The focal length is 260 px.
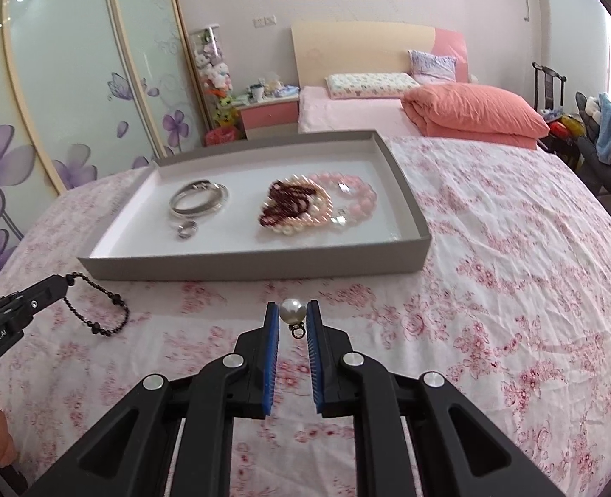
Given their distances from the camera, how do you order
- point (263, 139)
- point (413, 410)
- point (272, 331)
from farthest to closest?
point (263, 139) > point (272, 331) > point (413, 410)

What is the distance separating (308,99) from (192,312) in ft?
5.736

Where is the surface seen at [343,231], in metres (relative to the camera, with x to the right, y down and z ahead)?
(0.033, -0.015, 0.225)

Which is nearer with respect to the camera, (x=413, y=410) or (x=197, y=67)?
(x=413, y=410)

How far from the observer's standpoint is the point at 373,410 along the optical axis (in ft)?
0.184

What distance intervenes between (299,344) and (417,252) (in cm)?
10.0

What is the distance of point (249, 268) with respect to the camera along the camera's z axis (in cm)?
18.5

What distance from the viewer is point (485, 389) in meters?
0.115

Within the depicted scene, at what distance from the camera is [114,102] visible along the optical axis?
3.146 ft

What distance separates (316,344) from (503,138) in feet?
4.269

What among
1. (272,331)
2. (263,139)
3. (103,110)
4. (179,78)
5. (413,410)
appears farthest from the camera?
(179,78)

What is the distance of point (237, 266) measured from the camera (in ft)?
0.604

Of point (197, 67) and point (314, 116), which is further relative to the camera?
point (197, 67)

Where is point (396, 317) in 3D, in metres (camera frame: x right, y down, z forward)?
(0.061, 0.046, 0.164)

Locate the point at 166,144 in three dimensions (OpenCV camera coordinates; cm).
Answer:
(-92.9, -70.3, 148.7)

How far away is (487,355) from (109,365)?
27.5cm

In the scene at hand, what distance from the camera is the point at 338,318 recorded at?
16.9 cm

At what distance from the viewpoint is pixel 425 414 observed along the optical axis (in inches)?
2.25

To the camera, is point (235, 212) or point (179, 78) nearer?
point (235, 212)

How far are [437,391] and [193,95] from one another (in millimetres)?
2398

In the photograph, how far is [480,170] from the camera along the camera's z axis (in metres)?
0.281

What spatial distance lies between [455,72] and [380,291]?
2.358 meters

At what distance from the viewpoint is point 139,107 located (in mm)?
1168
